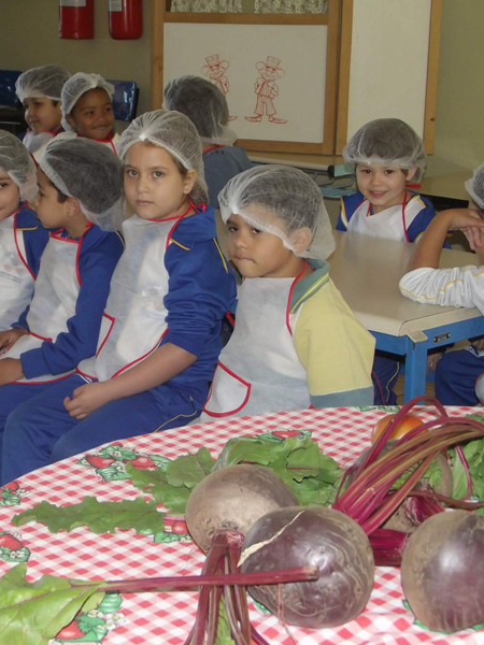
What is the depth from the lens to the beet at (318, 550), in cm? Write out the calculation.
Edges: (239, 567), (374, 567)
True size parallel to the image plane ≈ 13.6 cm
Size in the image = 374 - 239 = 135 px
Focal length ≈ 890 px
Depth = focal length × true size / size in the image = 890 × 13.6 / 135 = 89.7 cm
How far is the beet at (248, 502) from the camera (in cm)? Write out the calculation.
Edges: (188, 533), (282, 479)
True size parallel to the image plane ≈ 12.5 cm
Size in the image = √((282 - 188)² + (533 - 479)²) = 108 px
Depth = focal length × true size / size in the image = 890 × 12.5 / 108 = 103.0 cm
